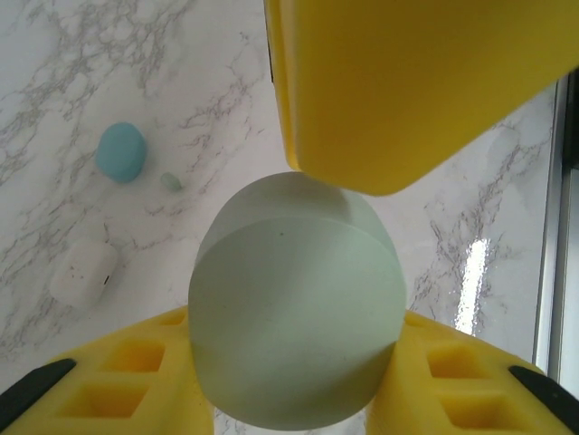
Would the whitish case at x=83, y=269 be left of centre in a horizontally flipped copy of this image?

no

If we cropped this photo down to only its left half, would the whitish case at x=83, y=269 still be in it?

yes

